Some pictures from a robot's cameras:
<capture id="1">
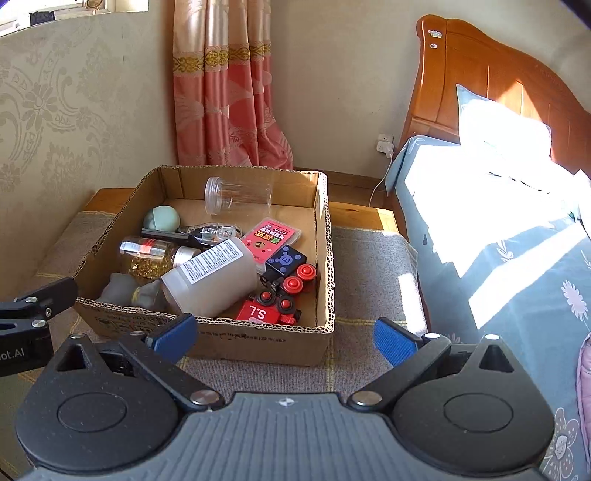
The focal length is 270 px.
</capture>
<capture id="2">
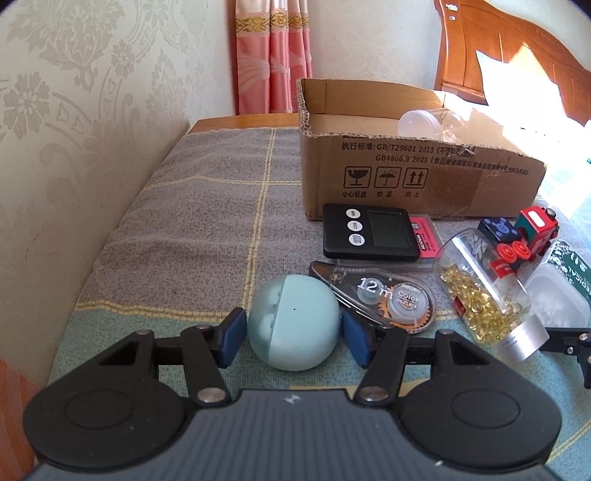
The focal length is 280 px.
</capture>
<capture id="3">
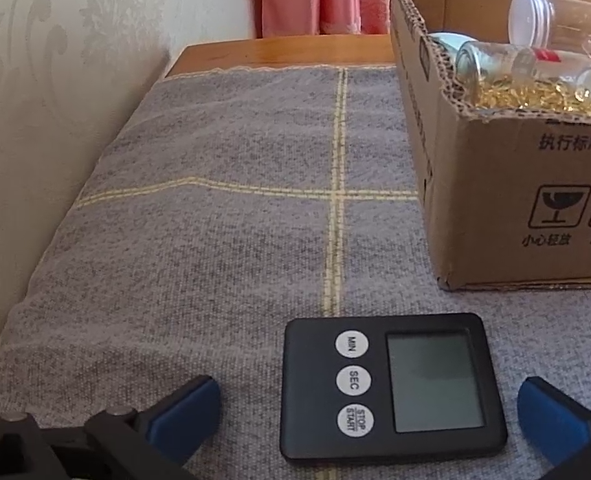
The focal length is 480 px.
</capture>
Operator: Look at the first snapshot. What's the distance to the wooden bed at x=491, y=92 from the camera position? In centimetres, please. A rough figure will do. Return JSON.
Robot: {"value_cm": 88}
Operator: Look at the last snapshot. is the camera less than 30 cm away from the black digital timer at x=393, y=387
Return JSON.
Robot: {"value": true}
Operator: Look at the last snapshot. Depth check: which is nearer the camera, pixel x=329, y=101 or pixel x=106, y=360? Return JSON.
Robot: {"value": "pixel x=106, y=360"}
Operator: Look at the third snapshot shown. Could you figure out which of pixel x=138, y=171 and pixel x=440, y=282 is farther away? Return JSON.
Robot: {"value": "pixel x=138, y=171"}
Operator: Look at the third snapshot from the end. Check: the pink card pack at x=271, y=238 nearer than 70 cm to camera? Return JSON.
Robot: {"value": true}
